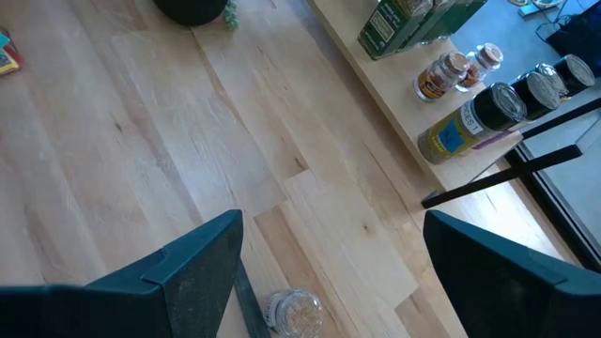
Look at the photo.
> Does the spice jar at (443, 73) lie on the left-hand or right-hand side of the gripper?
right
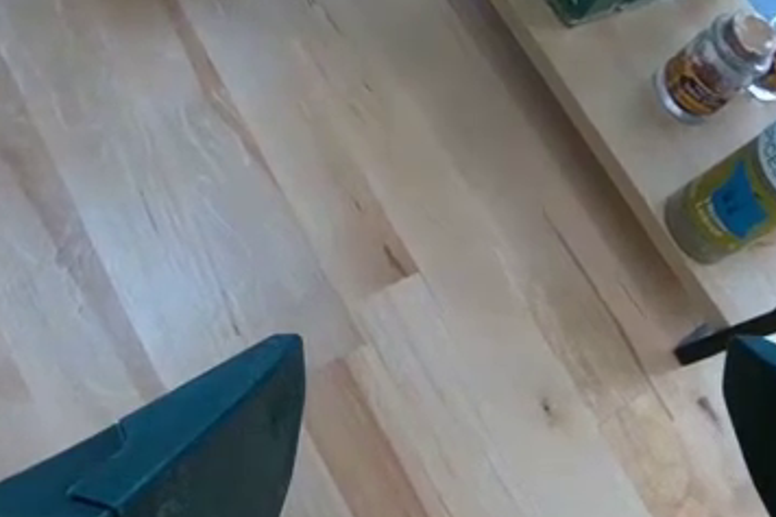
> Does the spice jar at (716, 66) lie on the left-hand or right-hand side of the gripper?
right
